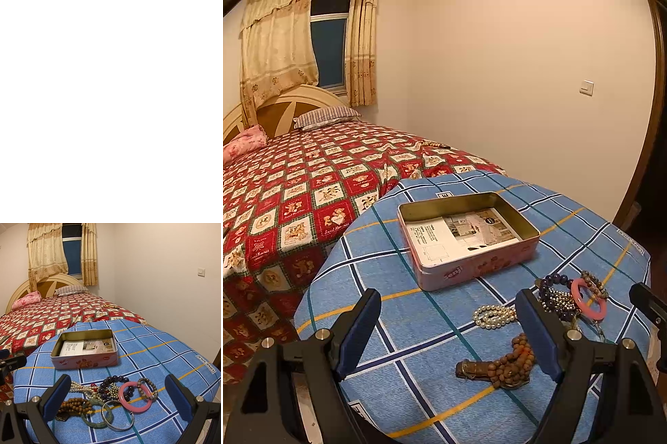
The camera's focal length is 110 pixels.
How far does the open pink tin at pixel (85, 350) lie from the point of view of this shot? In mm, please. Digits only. 380
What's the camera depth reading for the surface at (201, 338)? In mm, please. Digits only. 948
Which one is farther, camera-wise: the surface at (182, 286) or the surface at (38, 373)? surface at (182, 286)
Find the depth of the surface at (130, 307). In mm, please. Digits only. 2147
